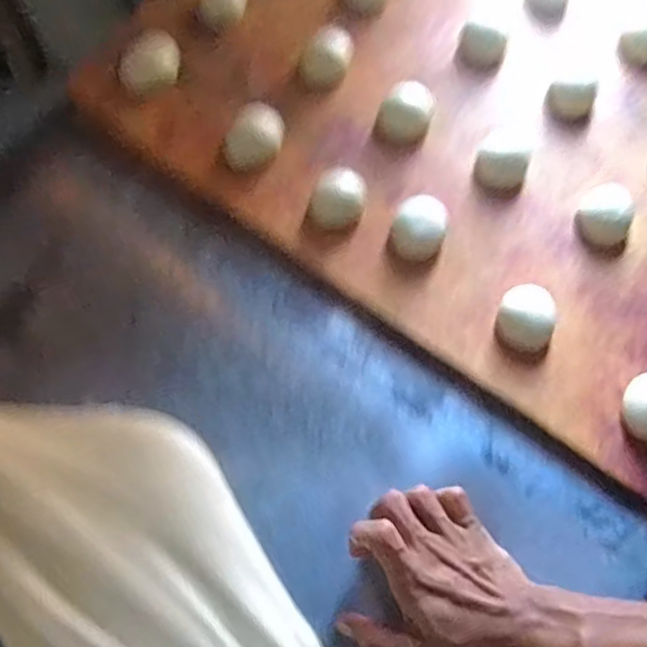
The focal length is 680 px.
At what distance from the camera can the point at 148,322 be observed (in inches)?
21.89

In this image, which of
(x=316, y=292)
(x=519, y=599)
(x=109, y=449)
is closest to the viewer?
(x=519, y=599)

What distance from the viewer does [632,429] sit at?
1.597 ft

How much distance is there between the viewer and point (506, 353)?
0.513 meters

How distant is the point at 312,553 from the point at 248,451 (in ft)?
0.295

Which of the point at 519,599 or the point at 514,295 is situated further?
the point at 514,295

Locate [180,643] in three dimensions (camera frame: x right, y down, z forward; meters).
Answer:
(-0.094, 0.211, 0.435)

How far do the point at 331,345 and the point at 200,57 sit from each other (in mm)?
292

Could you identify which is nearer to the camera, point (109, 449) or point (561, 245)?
point (109, 449)

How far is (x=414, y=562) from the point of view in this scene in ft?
1.398

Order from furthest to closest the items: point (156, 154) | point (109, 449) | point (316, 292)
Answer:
point (156, 154) → point (316, 292) → point (109, 449)

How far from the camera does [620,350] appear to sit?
515mm

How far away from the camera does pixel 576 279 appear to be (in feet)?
1.777

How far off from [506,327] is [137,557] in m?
0.316

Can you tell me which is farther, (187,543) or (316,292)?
(316,292)

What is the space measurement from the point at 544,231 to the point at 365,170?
0.159 metres

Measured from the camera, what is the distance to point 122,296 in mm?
567

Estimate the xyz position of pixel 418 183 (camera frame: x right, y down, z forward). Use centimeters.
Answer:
(8.2, -11.6, 57.7)

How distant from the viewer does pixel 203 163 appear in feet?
1.953

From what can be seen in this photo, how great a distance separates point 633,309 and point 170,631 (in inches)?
16.62

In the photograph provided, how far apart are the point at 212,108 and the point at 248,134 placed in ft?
0.171

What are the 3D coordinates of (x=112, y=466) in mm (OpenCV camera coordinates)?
(-150, 104, 488)

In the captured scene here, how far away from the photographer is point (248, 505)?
48.8 cm
